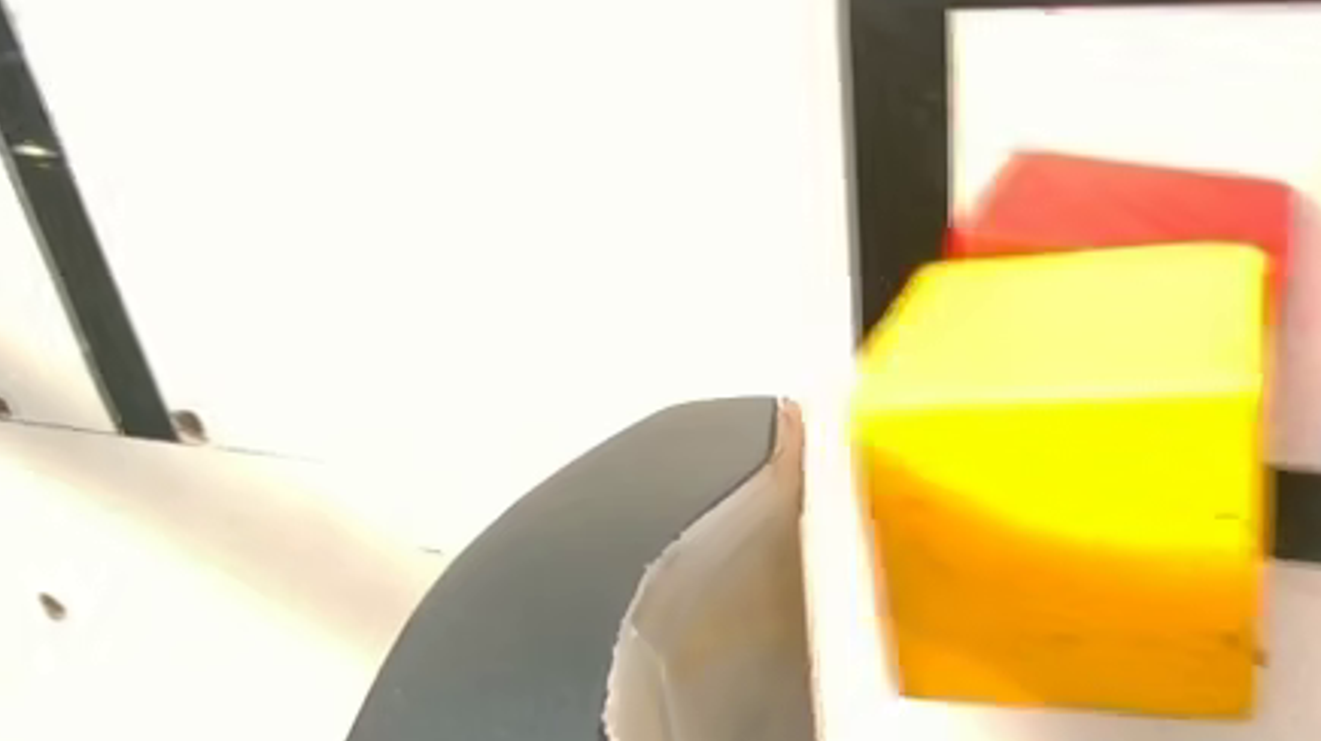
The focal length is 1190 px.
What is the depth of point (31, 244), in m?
0.263
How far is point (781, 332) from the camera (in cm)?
21.1
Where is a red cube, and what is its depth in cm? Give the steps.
Location: (1134, 211)
Edges: (985, 192), (1294, 255)
Span in the image = √((1294 − 985)² + (255 − 192)²) = 315 px
Physical span ≈ 4.5 cm
Depth = focal length × physical span / span in the image = 1190 × 4.5 / 315 = 17.0 cm
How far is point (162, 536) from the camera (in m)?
0.302
